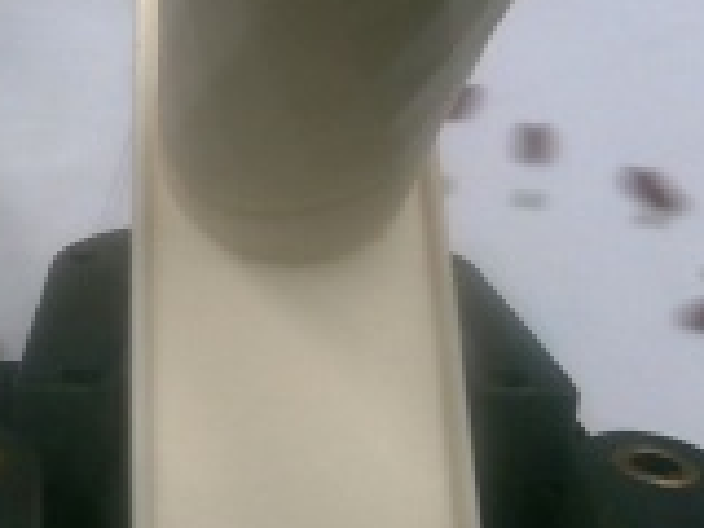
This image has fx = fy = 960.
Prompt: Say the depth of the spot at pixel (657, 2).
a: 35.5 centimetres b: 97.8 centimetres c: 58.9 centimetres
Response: a

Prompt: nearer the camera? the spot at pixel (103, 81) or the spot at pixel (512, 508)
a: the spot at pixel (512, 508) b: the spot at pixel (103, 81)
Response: a

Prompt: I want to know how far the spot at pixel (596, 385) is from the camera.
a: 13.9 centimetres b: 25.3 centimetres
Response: b

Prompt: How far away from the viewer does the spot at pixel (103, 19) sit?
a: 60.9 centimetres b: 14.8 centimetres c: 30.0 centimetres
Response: c

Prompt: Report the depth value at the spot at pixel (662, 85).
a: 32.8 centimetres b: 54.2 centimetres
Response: a

